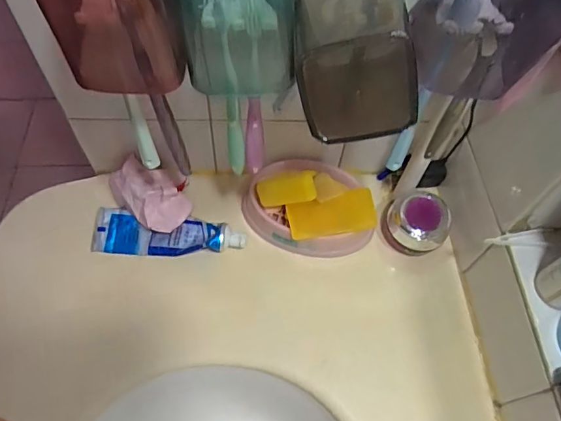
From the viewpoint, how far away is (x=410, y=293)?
1.671 feet

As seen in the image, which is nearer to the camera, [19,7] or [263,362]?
[19,7]

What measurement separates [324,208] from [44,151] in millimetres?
1308

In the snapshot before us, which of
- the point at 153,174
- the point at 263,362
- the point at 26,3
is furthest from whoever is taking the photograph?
the point at 153,174

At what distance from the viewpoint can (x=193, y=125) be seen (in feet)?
1.815

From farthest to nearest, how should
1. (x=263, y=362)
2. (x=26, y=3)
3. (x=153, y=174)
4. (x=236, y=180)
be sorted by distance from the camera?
(x=236, y=180) > (x=153, y=174) > (x=263, y=362) > (x=26, y=3)

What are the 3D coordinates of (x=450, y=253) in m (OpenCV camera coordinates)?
(0.198, 0.051, 0.538)

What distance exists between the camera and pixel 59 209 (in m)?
0.537

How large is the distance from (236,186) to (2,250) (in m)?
0.266

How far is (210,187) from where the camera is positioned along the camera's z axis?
1.875 ft

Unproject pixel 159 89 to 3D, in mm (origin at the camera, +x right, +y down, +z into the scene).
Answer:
(-77, -77, 294)

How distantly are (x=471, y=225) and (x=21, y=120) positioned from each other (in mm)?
1627

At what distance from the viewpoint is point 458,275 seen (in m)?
0.522

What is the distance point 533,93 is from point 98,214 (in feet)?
1.506

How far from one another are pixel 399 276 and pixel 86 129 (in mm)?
384

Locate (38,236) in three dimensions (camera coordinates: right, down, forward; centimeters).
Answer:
(-27.0, 2.9, 51.7)

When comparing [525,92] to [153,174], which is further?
[153,174]

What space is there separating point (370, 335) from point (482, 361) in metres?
0.118

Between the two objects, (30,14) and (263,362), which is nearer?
(30,14)

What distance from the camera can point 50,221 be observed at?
20.79 inches

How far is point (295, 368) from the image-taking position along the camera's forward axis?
0.471m

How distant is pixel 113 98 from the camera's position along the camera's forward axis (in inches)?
18.61

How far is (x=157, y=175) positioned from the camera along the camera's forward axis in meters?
0.526
